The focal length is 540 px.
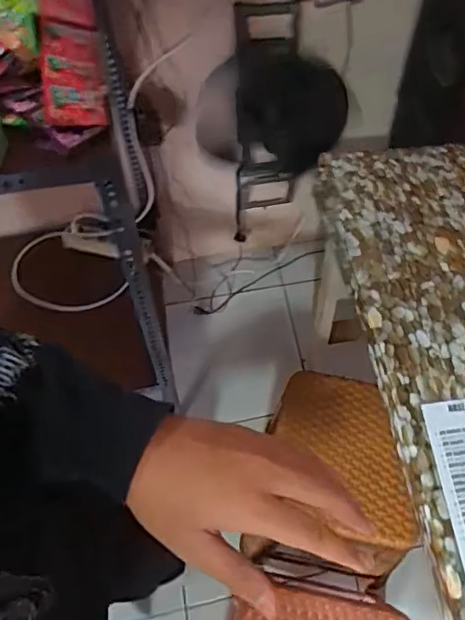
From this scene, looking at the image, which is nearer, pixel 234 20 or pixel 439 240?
pixel 439 240

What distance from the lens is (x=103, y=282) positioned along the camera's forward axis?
1.463 metres

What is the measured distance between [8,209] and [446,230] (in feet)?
3.796

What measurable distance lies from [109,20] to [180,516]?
87.3 cm

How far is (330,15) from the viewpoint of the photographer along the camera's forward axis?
1089 mm

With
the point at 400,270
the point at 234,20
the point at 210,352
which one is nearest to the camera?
the point at 400,270

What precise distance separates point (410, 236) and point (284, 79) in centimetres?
55.3

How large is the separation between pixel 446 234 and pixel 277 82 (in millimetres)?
580

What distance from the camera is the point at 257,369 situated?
1699 millimetres

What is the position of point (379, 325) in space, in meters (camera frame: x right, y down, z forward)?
(0.220, 0.022, 0.772)

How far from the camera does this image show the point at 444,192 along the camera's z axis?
34.91 inches

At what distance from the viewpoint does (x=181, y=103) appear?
1.223 meters

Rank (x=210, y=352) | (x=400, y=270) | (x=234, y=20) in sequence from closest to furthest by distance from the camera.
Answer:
1. (x=400, y=270)
2. (x=234, y=20)
3. (x=210, y=352)

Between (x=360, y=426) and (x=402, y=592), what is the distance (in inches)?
23.19

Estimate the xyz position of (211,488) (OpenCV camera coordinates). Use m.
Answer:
(-0.010, 0.115, 0.365)

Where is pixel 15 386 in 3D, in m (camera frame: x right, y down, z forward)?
(-0.143, 0.050, 0.392)

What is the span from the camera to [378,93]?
49.75 inches

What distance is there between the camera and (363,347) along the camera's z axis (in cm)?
164.1

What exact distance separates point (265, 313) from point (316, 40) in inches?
32.84

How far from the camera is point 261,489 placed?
366 millimetres

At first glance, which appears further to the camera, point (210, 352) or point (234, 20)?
point (210, 352)

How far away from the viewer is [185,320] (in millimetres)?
1701
